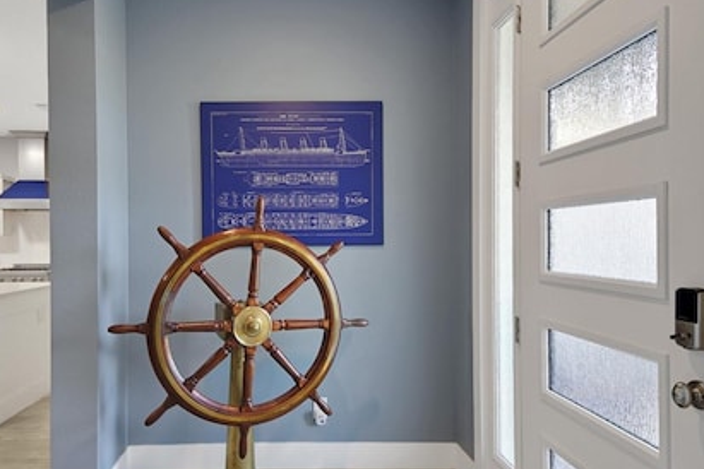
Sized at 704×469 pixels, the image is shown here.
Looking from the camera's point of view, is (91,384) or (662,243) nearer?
(662,243)

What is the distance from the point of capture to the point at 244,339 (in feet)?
6.08

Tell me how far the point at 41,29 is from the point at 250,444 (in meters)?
2.67

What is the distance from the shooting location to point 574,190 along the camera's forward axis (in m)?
1.46

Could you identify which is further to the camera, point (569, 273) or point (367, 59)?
point (367, 59)

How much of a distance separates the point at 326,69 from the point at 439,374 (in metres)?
1.46

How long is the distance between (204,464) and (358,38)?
2022 millimetres

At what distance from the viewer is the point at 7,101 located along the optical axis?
4.42 metres

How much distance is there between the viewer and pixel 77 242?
192cm

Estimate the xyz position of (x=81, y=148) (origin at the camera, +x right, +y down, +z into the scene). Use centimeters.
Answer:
(-101, -32, 193)

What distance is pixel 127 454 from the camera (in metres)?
2.23

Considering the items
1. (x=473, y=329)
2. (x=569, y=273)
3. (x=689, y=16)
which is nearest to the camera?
(x=689, y=16)

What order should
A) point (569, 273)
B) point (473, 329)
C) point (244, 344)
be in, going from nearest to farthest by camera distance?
point (569, 273)
point (244, 344)
point (473, 329)

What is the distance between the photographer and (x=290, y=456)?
7.65 ft

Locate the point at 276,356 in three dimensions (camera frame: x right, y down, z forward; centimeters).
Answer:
(-28, 44, 188)

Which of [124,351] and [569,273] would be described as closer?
[569,273]

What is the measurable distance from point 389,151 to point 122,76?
1.20m

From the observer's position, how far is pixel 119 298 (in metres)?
2.15

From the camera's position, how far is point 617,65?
1.32 metres

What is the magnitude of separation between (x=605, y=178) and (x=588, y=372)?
0.50m

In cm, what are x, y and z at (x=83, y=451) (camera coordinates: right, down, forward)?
(-102, 82, 190)

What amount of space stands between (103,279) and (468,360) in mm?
1517

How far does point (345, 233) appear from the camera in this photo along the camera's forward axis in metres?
2.36
